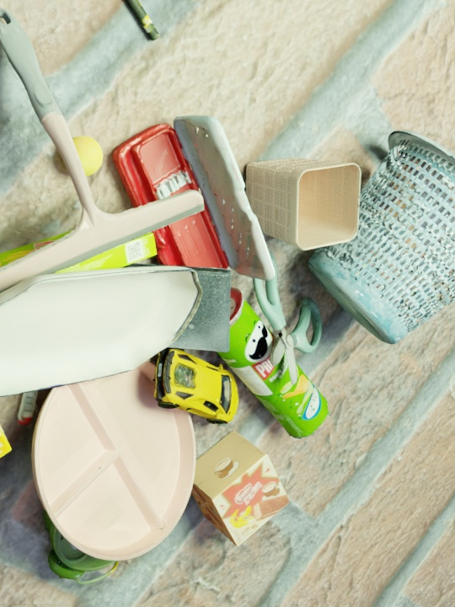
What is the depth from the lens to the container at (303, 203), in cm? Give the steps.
Opposite edges: (246, 192), (360, 192)
Actual size parallel to the image plane ≈ 13.2 cm
Apparent size = 360 − 246 = 114 px
Focal length ≈ 770 px
Depth = focal length × actual size ÷ apparent size = 770 × 13.2 ÷ 114 = 89.2 cm
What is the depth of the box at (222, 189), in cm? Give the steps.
Opposite edges: (189, 115), (253, 278)
Actual size parallel to the image plane ≈ 19.0 cm
Apparent size = √((253 − 189)² + (278 − 115)²) = 175 px
Depth = focal length × actual size ÷ apparent size = 770 × 19.0 ÷ 175 = 83.6 cm
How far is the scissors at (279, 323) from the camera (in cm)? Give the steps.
Opposite edges: (270, 277), (296, 383)
Actual size parallel to the image plane ≈ 13.4 cm
Apparent size = √((296 − 270)² + (383 − 277)²) = 109 px
Depth = focal length × actual size ÷ apparent size = 770 × 13.4 ÷ 109 = 94.7 cm
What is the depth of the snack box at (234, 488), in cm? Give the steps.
Opposite edges: (206, 450), (266, 522)
Actual size parallel to the image plane ≈ 12.1 cm
Apparent size = √((266 − 206)² + (522 − 450)²) = 94 px
Depth = focal length × actual size ÷ apparent size = 770 × 12.1 ÷ 94 = 99.1 cm
